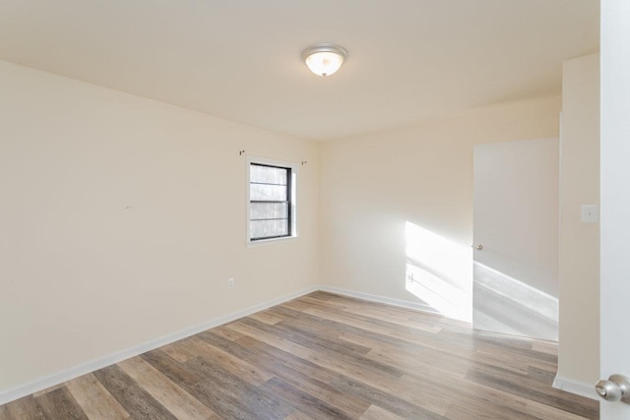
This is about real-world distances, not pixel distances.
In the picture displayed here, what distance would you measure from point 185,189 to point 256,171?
1136mm

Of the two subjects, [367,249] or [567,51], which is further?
[367,249]

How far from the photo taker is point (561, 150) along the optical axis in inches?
92.2

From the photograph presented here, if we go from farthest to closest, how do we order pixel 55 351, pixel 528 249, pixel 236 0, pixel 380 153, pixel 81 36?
pixel 380 153 > pixel 528 249 > pixel 55 351 > pixel 81 36 > pixel 236 0

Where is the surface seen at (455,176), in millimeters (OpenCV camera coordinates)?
(1774, -423, 3787)

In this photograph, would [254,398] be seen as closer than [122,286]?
Yes

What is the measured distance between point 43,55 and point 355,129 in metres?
3.33

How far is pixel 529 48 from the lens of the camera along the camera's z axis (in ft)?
6.96

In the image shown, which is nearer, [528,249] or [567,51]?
[567,51]

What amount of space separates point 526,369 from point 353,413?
1.66m

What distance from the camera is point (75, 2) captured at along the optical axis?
1.62 m

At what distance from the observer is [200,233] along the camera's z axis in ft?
11.5

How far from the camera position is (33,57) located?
7.19 ft

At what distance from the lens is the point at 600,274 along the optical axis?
2.29 ft

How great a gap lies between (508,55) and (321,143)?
10.5 ft

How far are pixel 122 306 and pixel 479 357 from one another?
3418 mm

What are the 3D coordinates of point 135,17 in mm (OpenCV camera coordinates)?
(-1051, -1129, 1753)

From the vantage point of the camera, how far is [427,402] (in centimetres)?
217

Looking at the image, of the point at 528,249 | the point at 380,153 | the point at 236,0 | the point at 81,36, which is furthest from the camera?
the point at 380,153

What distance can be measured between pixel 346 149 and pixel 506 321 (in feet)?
10.2

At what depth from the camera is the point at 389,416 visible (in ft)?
6.66

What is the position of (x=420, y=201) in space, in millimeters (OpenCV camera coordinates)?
(1440, -121, 4074)

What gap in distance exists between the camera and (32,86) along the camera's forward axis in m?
2.36
